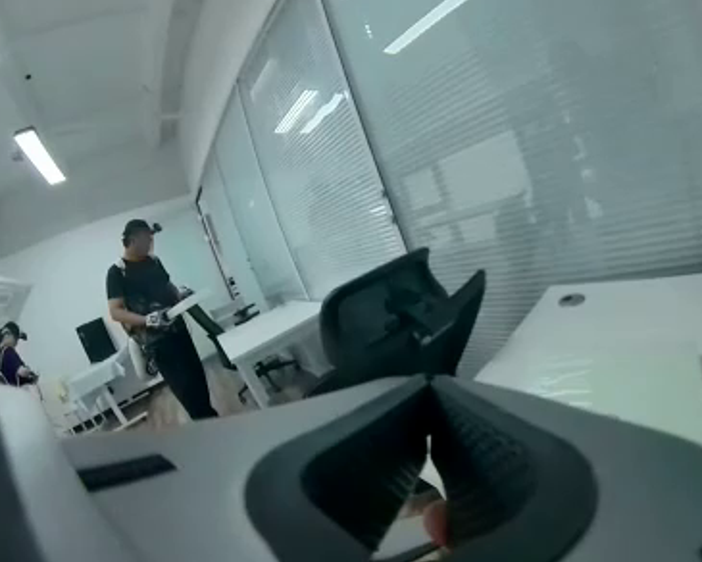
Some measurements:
Note to self: check how much farther the point at x=183, y=264 is from the camera than the point at x=531, y=199.
A. 6.68 m B. 3.40 m C. 1.73 m D. 0.88 m
Answer:
B
What depth does the camera see the point at x=424, y=326 at?
A. 0.51 m B. 1.07 m C. 2.22 m D. 4.60 m
Answer:
A
What's the depth of the point at x=347, y=108 in this frame?
A. 0.67 m B. 1.02 m C. 1.56 m
Answer:
B
Checking: how far is the point at x=293, y=170 from my camera right now?
A. 3.60 m B. 1.52 m C. 2.34 m D. 5.55 m
Answer:
B
Need depth of the point at x=199, y=195 from the camera.
A. 2.45 m B. 3.78 m C. 1.59 m
Answer:
B
Can you tell how far the point at x=258, y=303 is from the camera?
A. 3.09 m B. 6.42 m
Answer:
A
